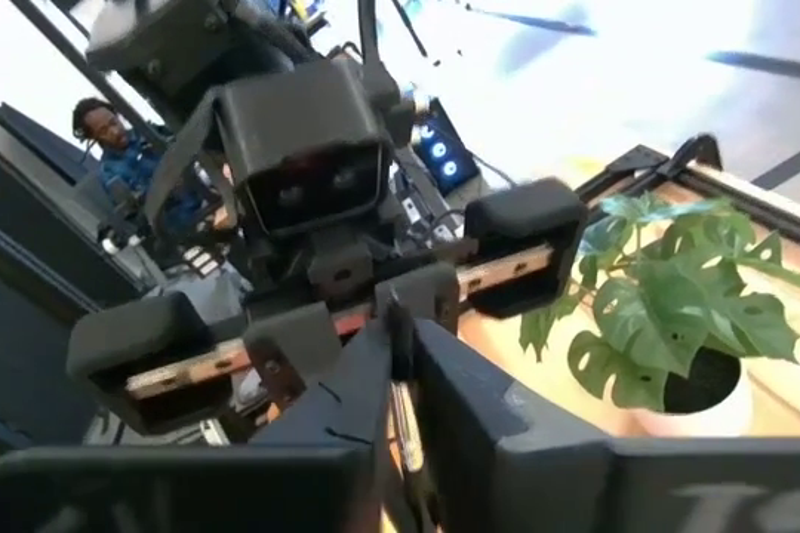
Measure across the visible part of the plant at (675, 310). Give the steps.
Actual size ≈ 16.2 cm
Endpoints: (616, 403), (738, 212)
Size in pixels = √((738 - 616)² + (403 - 212)²) = 227 px
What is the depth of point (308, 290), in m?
0.173
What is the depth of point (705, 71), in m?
1.998
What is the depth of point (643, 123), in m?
1.994
